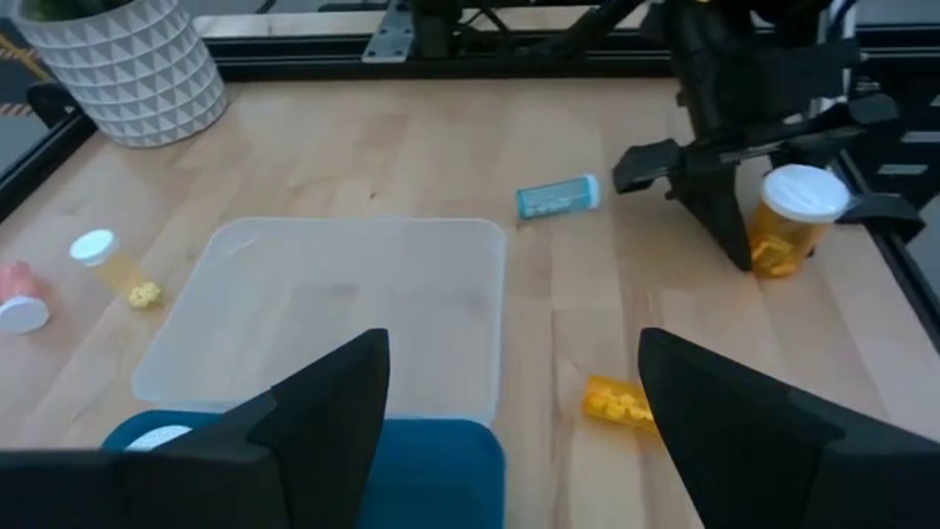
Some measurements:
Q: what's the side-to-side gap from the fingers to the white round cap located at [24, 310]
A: left by 328 mm
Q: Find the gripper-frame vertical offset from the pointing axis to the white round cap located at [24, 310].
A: down by 86 mm
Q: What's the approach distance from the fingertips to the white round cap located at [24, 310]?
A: 204 mm
